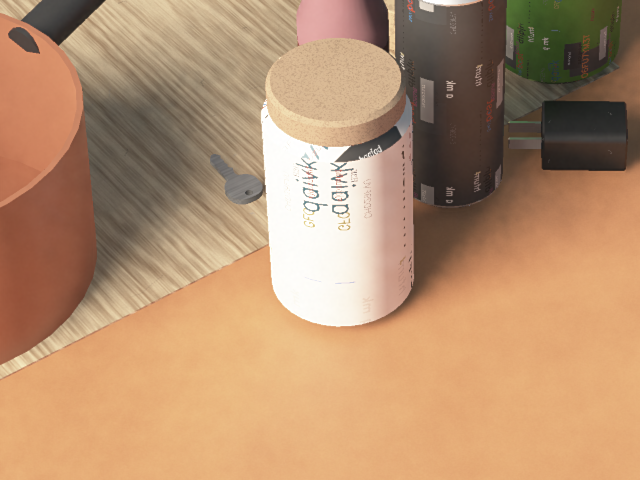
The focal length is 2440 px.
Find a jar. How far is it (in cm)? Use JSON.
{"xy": [339, 181], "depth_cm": 108.4}
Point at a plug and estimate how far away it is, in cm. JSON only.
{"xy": [577, 135], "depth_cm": 121.4}
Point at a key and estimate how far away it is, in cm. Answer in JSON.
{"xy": [237, 184], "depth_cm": 122.4}
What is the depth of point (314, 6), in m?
1.17
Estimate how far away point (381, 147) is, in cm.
108.1
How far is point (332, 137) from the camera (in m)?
1.07
